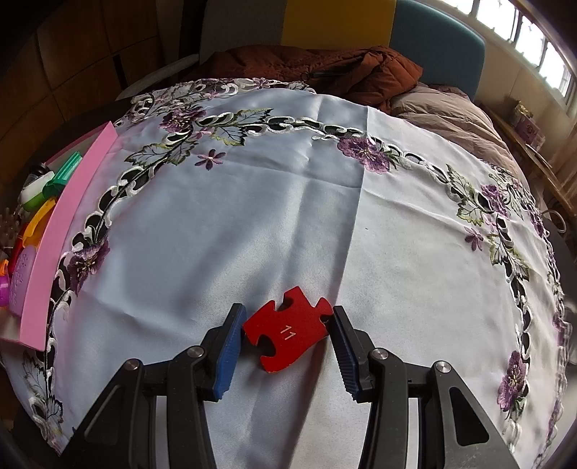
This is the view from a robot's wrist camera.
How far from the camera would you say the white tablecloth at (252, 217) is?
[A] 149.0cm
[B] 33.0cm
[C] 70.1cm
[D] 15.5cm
D
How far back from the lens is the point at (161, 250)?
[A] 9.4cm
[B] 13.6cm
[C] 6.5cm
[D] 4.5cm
B
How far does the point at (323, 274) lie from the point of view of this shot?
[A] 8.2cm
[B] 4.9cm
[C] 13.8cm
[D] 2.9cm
C
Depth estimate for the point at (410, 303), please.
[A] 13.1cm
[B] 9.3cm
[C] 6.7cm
A
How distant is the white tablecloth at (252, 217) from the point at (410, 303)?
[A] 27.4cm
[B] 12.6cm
B
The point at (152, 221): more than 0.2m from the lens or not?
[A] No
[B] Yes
A
